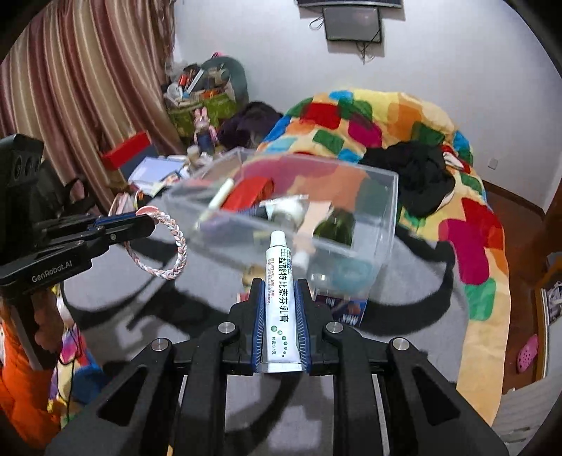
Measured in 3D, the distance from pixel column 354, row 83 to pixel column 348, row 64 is 0.16 m.
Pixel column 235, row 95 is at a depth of 1.55 m.
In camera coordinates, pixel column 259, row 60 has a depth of 1.38 m.
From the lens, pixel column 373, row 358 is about 0.06 m away.
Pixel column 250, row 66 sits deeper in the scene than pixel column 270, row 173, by 1.11 m.
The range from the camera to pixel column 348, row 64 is 1.16 m.
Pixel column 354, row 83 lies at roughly 1.25 m from the camera.
